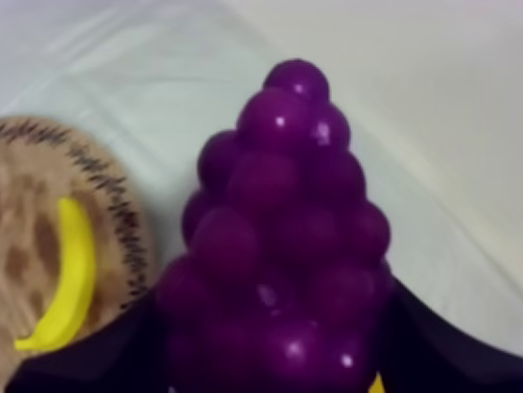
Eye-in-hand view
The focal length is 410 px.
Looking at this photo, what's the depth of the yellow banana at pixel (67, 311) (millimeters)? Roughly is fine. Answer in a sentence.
From the lens, the yellow banana at pixel (67, 311) is about 293 mm away.

